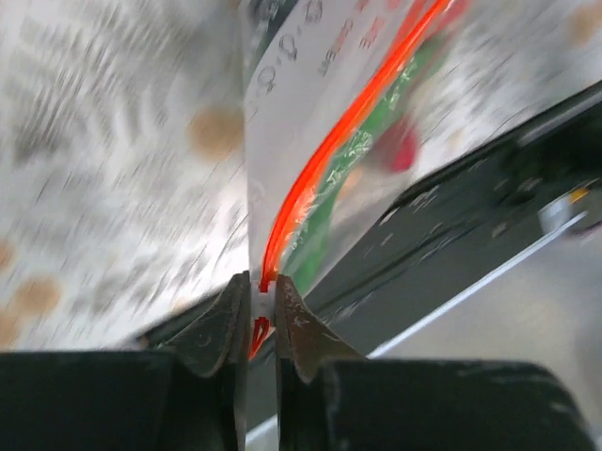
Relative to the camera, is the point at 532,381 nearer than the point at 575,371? Yes
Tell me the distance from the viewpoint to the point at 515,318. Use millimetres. 480 millimeters
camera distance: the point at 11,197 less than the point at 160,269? Yes
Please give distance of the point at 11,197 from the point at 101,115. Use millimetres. 82 millimeters
